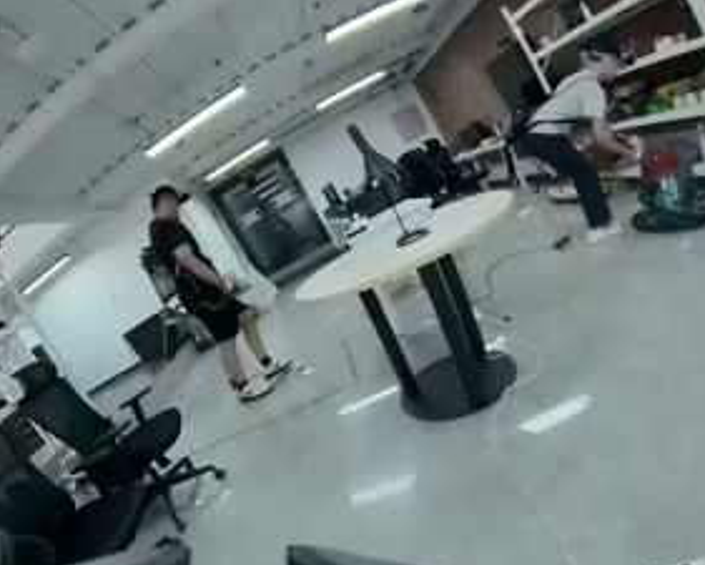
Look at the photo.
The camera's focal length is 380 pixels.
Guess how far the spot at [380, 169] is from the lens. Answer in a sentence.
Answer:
Seen from the camera, the spot at [380, 169] lies at a depth of 1.50 m.
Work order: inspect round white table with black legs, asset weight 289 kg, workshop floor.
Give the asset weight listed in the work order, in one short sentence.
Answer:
The listed asset weight is 289 kg.
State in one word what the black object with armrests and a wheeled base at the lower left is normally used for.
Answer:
Sitting
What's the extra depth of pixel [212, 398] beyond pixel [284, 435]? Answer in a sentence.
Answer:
From the viewpoint, pixel [212, 398] is farther than pixel [284, 435] by approximately 1.24 m.
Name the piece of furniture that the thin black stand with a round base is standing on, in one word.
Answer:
Table
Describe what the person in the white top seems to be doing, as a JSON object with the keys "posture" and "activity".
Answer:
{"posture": "bending forward", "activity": "reaching toward items by the shelves"}
